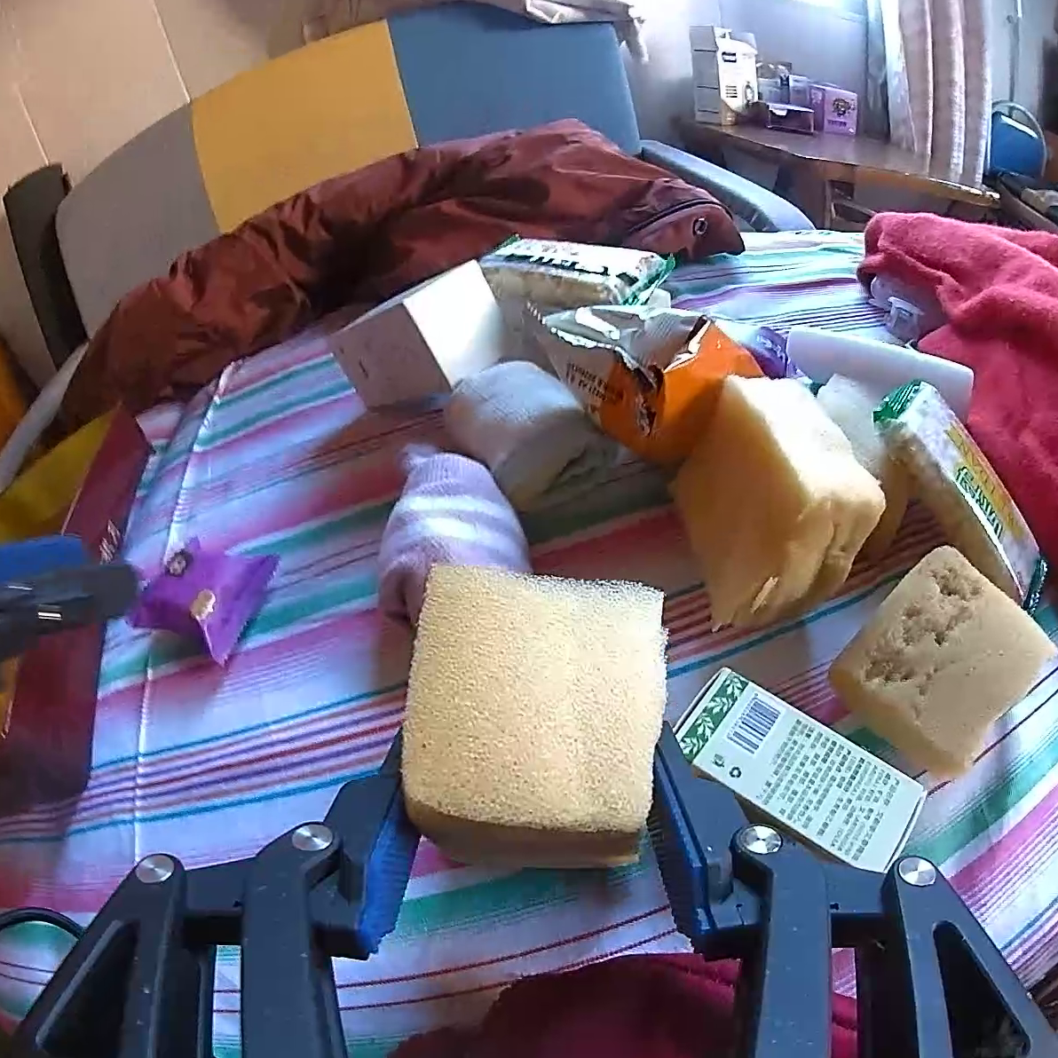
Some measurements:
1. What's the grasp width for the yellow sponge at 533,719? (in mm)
Close to 44 mm.
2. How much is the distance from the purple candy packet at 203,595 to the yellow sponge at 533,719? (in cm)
It comes to 18.2 cm.
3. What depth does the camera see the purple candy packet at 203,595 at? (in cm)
I'd estimate 20.4 cm.
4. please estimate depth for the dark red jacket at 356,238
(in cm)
The dark red jacket at 356,238 sits about 35.3 cm away.
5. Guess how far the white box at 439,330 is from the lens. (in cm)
22.4 cm.
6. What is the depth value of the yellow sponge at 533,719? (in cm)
Roughly 9.1 cm from the viewpoint.
